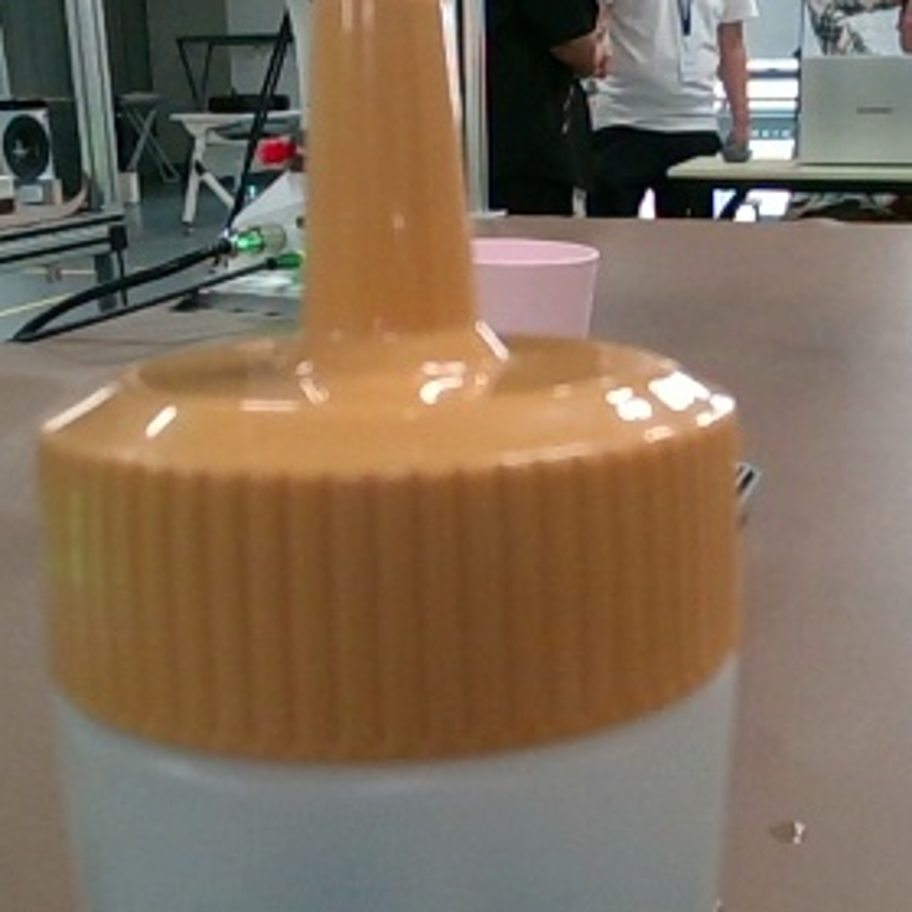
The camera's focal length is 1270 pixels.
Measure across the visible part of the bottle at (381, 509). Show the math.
Physical size ≈ 4.6 cm
Endpoints: (47, 509), (734, 509)
Size in the image = 734 − 47 = 687 px
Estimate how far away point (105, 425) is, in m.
0.082
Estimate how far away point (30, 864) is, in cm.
32.0
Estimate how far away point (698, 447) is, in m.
0.083
